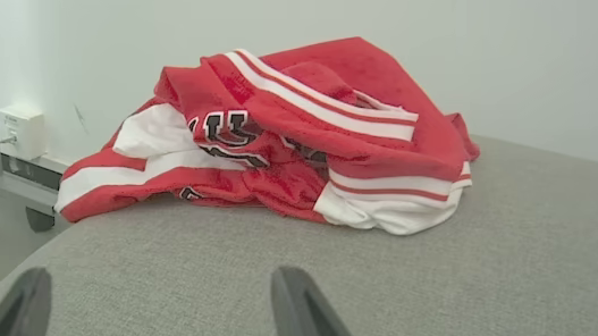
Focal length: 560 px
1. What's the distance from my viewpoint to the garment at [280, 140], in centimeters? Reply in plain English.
The camera sees the garment at [280, 140] at a depth of 36.7 centimeters.
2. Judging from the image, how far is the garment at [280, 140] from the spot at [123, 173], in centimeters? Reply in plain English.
Measured point to point, the garment at [280, 140] and the spot at [123, 173] are 12.8 centimeters apart.
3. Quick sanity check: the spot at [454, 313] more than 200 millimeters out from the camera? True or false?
True.
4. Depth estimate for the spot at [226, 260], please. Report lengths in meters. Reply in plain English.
The distance between the lens and the spot at [226, 260] is 0.333 meters.
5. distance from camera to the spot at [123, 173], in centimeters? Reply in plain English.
In camera coordinates, the spot at [123, 173] has a depth of 41.0 centimeters.
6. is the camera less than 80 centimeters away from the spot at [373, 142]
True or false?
True.
